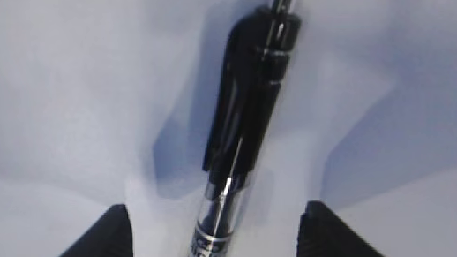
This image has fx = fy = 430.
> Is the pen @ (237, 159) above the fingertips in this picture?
yes
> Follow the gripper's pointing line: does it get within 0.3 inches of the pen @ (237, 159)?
no
